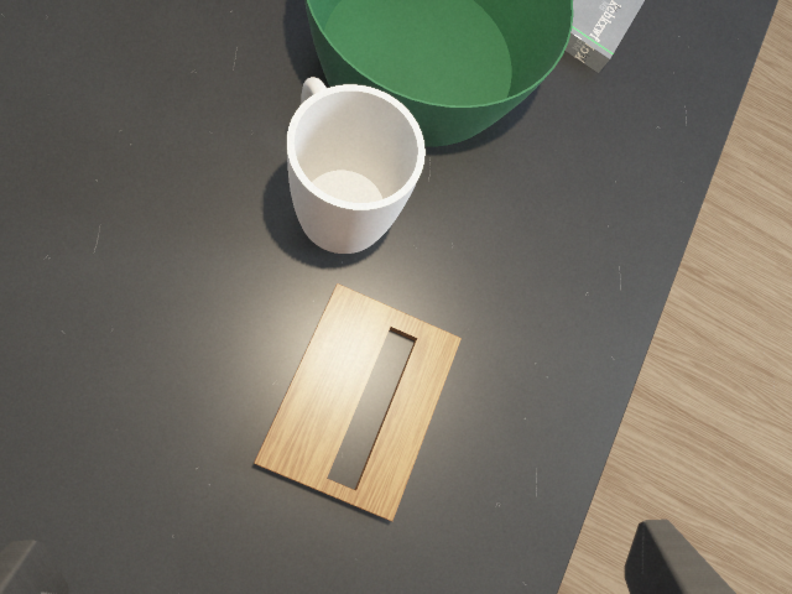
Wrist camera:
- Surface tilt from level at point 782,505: 0 degrees
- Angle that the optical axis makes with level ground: 72 degrees
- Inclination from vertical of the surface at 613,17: 82 degrees
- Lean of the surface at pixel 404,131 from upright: 1 degree
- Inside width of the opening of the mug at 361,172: 2.9 inches
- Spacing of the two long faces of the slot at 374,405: 0.8 inches
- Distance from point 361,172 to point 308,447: 8.2 inches
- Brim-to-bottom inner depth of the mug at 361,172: 3.7 inches
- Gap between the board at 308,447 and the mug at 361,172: 0.9 inches
